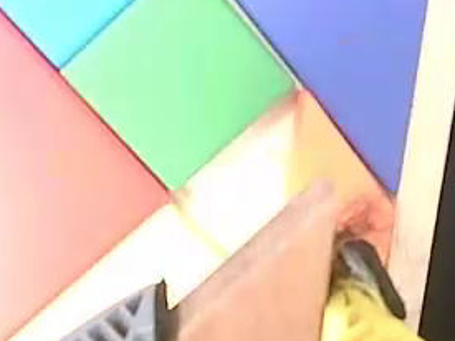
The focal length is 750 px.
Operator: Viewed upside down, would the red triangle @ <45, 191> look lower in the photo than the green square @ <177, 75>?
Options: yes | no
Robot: no
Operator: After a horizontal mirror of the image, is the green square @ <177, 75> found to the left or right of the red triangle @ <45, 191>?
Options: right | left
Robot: left
